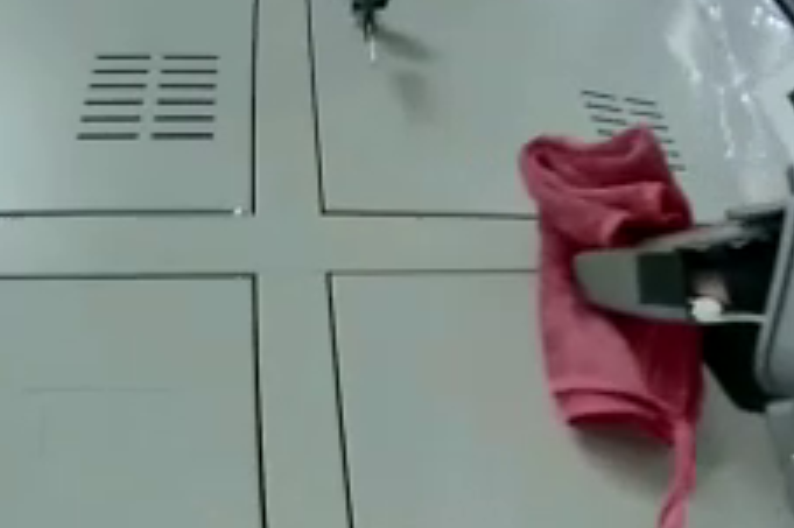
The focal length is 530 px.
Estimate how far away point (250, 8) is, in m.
0.291
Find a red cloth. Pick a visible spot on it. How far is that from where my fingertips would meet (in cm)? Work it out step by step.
Where the fingertips would meet: pixel (408, 521), depth: about 11.0 cm
Red cloth: pixel (620, 372), depth: about 20.6 cm
Forward = object depth - fingertip depth = 20.6 - 11.0 = 9.6 cm
Right of the fingertips: about 9.5 cm
Down from the fingertips: about -1.4 cm
Total distance = sqrt(forward^2 + right^2 + down^2) = sqrt(9.6^2 + 9.5^2 + (-1.4)^2) = 13.6 cm
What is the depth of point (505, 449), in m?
0.211
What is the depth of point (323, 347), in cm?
21.4
